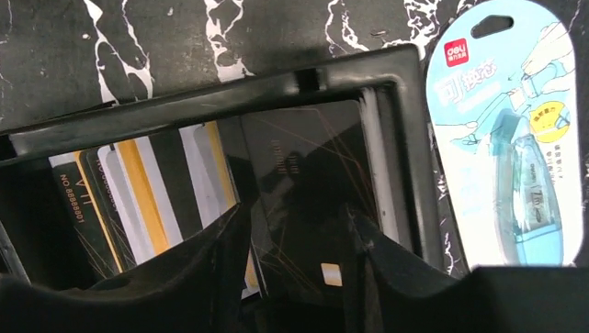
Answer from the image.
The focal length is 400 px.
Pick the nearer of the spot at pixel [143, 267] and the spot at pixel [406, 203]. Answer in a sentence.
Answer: Between the spot at pixel [143, 267] and the spot at pixel [406, 203], the one closer to the camera is the spot at pixel [143, 267].
